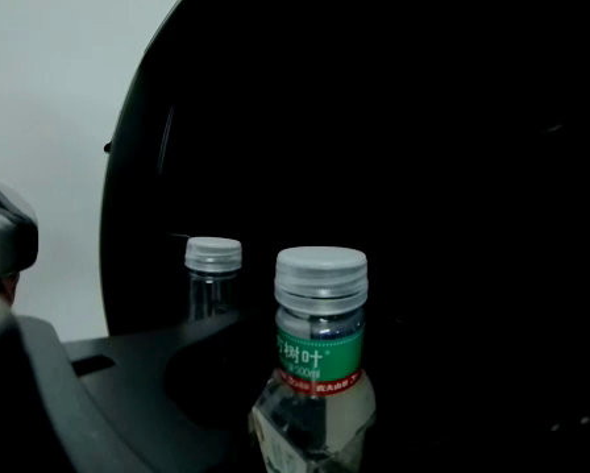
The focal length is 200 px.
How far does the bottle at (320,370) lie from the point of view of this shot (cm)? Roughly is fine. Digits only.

8

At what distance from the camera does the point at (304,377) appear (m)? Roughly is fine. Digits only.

0.08

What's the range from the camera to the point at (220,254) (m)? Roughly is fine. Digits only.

0.14

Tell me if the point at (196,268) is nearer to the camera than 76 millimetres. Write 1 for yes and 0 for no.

0

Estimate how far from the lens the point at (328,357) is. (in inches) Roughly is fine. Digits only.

3

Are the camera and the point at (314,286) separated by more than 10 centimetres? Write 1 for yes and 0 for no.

0

